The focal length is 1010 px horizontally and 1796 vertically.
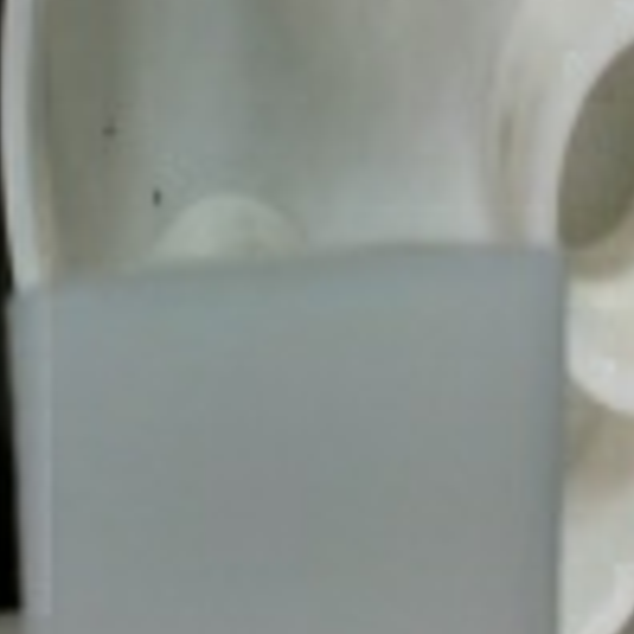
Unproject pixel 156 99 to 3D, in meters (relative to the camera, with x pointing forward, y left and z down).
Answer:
(0.139, 0.022, -0.017)

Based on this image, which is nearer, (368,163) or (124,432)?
(124,432)

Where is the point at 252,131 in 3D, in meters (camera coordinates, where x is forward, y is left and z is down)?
(0.142, 0.009, -0.015)

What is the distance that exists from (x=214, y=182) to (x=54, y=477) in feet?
0.237

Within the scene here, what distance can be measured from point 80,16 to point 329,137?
0.036 m

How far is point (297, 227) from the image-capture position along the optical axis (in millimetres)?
145

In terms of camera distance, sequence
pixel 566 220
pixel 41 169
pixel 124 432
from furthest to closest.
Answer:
1. pixel 566 220
2. pixel 41 169
3. pixel 124 432

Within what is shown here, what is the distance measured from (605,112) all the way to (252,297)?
9.1 cm

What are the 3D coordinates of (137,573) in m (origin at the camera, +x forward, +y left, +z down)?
(0.074, 0.013, 0.011)

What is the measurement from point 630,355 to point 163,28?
0.217ft

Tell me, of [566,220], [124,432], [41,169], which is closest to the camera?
[124,432]

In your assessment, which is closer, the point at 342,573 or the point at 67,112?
the point at 342,573

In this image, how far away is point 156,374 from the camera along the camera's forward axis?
0.238 ft

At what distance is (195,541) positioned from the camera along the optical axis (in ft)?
0.244

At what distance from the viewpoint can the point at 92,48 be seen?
136 millimetres

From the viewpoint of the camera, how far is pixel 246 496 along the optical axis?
74mm

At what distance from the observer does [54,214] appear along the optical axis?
0.135m

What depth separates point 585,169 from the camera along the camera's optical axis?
15.2 centimetres

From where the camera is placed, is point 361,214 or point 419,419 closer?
point 419,419

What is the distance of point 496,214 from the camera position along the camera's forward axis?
0.482 feet

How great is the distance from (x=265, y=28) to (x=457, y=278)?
71mm

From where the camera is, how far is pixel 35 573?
2.91 inches
